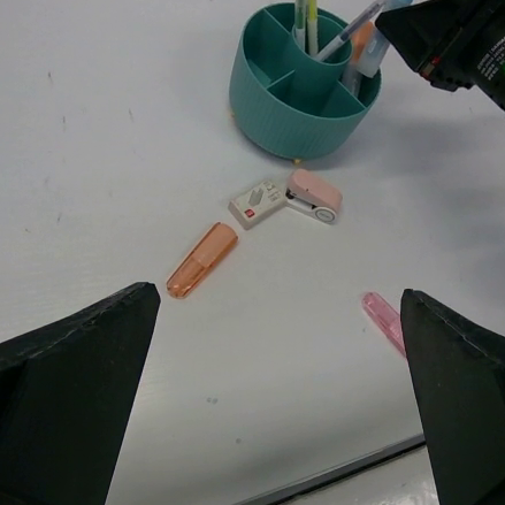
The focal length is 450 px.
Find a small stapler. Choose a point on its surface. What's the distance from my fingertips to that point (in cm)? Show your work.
Where the fingertips would meet: at (276, 297), depth ≈ 14.9 cm
Small stapler: at (311, 196), depth ≈ 45.9 cm
Ahead = object depth - fingertip depth = 45.9 - 14.9 = 31.0 cm
Right of the fingertips ≈ 2.3 cm
Down from the fingertips ≈ -6.8 cm
Distance = sqrt(ahead^2 + right^2 + down^2) = sqrt(31.0^2 + 2.3^2 + (-6.8)^2) = 31.8 cm
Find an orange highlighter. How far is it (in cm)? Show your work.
Pixel: (219, 242)
Opposite edges: (171, 296), (230, 228)
Span in pixels = sqrt((230 - 171)^2 + (296 - 228)^2) = 90 px
Actual span ≈ 8.5 cm
Depth = focal length * actual span / span in pixels = 450 * 8.5 / 90 = 42.5 cm
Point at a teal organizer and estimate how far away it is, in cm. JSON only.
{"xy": [308, 124], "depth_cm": 42.9}
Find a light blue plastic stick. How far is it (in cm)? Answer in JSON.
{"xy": [380, 47], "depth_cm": 45.0}
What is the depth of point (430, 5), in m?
0.379
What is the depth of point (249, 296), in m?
0.431
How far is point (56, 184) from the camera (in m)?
0.414
